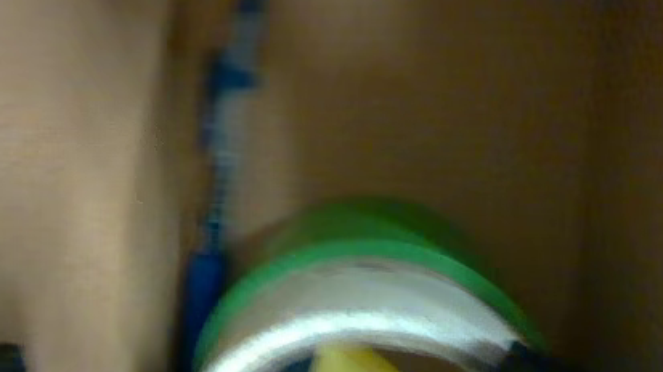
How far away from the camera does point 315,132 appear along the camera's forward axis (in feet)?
0.56

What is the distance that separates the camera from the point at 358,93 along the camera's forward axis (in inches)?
6.60

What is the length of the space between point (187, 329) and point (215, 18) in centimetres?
10.8

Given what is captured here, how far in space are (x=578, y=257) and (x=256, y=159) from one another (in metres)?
0.11

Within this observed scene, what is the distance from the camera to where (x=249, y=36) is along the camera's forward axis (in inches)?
6.46

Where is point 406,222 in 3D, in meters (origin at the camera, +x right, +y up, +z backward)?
(0.022, -0.011, -0.159)

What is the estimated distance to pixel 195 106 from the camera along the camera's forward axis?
0.561 feet

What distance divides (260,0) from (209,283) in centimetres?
9.5

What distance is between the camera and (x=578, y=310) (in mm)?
175

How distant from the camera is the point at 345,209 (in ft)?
0.54

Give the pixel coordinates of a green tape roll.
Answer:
(358, 257)

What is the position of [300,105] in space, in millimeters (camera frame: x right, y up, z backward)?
(-10, 26, -169)

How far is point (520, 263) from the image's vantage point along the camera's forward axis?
17.6 cm

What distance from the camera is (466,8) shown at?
16.1cm
